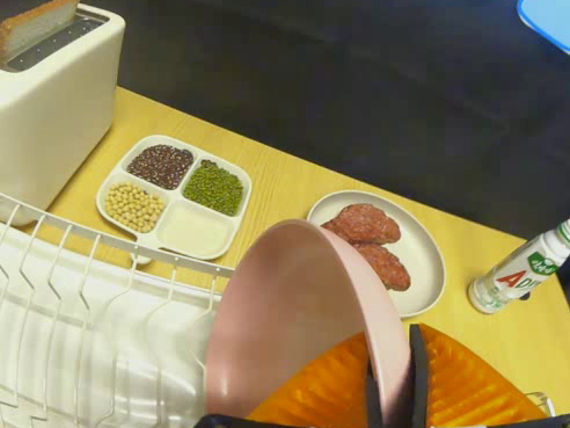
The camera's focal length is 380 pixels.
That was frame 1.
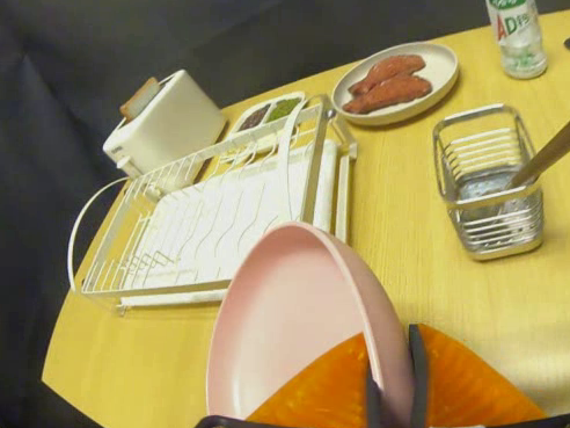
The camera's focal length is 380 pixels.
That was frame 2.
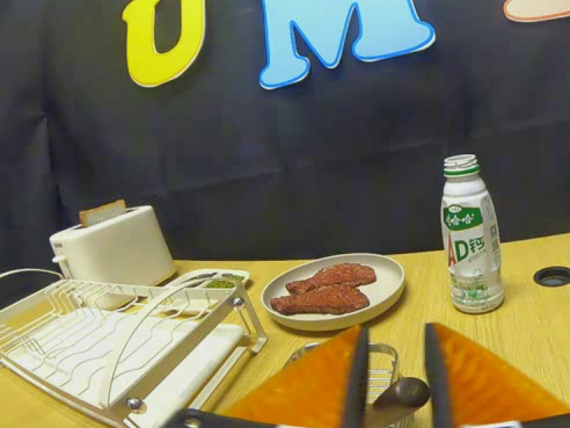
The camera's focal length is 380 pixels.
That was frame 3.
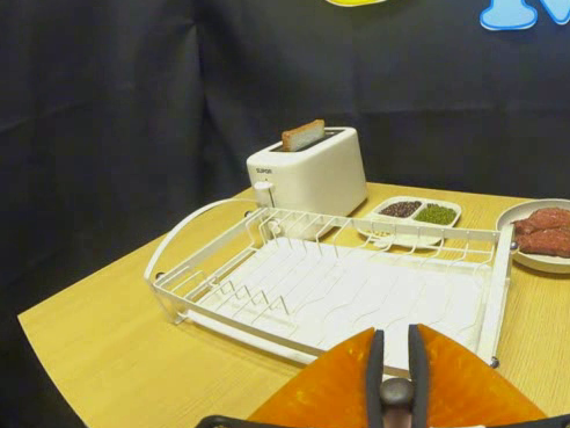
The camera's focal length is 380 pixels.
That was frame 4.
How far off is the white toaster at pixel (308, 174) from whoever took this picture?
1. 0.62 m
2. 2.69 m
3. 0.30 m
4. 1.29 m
1
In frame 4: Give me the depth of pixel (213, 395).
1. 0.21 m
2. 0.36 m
2
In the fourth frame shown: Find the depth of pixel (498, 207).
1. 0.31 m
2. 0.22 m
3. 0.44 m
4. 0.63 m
4
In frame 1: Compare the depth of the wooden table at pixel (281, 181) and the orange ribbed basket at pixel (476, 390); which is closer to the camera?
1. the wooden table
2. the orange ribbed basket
2
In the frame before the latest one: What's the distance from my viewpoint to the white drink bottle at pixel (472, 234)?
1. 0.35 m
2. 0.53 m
1
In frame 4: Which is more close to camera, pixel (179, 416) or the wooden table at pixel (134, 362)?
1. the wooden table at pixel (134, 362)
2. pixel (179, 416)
2
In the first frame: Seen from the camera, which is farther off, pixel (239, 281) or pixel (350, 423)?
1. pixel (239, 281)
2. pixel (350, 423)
1
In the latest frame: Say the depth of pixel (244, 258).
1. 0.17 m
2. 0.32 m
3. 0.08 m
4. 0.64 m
4
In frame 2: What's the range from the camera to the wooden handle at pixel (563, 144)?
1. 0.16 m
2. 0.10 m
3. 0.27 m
1
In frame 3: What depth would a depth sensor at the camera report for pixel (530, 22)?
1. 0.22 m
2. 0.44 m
2
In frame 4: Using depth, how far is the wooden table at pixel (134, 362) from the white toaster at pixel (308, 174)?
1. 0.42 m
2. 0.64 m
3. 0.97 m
1
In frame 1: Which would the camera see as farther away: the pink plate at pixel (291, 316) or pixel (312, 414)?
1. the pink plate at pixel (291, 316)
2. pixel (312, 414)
1
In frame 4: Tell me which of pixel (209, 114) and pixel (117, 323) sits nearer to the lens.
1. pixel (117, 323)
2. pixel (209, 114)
1
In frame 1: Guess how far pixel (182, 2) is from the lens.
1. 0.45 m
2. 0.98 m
1
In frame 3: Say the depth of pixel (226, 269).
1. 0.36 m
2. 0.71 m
2
